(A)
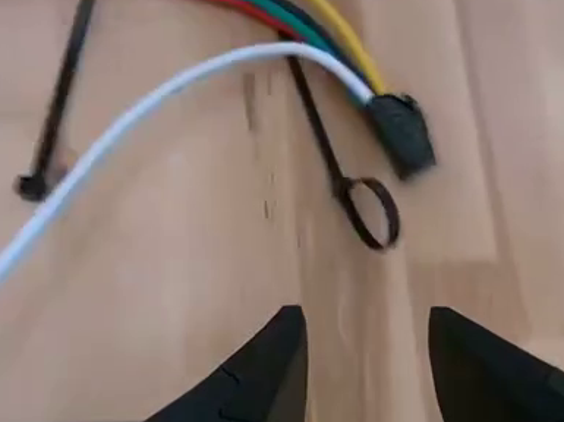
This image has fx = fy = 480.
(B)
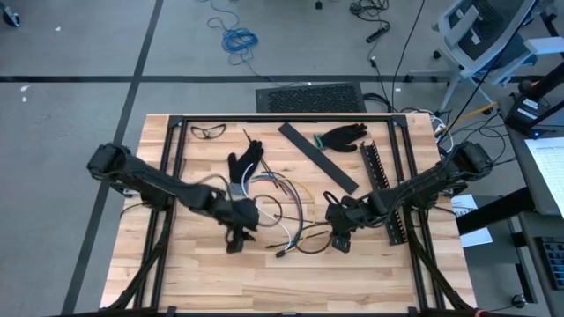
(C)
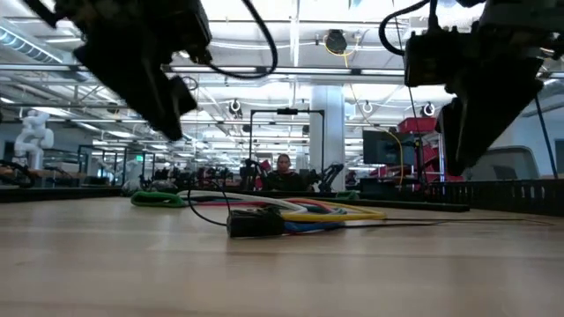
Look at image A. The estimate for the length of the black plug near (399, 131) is 0.035 metres.
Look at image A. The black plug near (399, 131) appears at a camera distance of 0.193 metres.
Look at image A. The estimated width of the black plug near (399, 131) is 0.020 metres.
